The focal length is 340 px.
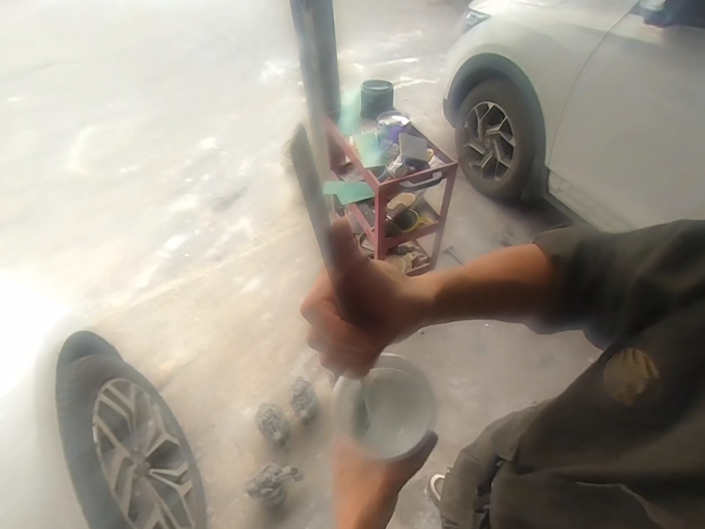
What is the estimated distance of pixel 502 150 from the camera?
1.870m

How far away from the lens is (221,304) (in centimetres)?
165.1

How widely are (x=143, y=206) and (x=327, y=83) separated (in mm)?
1482

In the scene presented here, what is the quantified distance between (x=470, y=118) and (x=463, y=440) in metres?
1.687

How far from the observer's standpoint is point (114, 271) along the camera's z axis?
1.916 metres

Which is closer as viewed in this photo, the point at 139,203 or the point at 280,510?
the point at 280,510

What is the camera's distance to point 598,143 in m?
1.277

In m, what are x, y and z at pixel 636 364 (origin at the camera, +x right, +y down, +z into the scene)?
(0.218, 0.077, 0.257)

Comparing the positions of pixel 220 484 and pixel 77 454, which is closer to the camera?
pixel 77 454

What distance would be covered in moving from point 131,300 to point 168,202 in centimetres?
75.5

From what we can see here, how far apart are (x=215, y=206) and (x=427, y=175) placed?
5.266 feet

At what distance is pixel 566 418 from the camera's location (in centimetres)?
30.6

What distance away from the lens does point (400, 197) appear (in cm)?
152.6

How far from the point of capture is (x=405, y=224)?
1.418m

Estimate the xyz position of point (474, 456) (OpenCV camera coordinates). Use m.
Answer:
(0.174, 0.272, 0.477)

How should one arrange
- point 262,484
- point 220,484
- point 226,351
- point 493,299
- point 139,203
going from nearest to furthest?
1. point 493,299
2. point 262,484
3. point 220,484
4. point 226,351
5. point 139,203

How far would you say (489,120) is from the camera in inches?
73.60

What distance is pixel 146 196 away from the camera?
2188mm

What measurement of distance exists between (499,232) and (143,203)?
7.259 ft

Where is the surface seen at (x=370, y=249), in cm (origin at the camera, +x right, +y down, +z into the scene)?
(9.0, -7.4, 171.6)

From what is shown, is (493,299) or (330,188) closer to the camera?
(493,299)

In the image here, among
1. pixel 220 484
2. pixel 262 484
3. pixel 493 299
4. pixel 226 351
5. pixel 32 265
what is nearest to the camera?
pixel 493 299

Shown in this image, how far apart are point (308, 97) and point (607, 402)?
1.662 m
